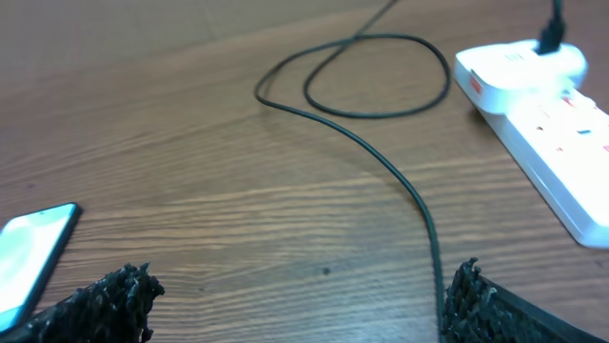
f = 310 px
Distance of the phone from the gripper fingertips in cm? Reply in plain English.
I estimate 30.6 cm.
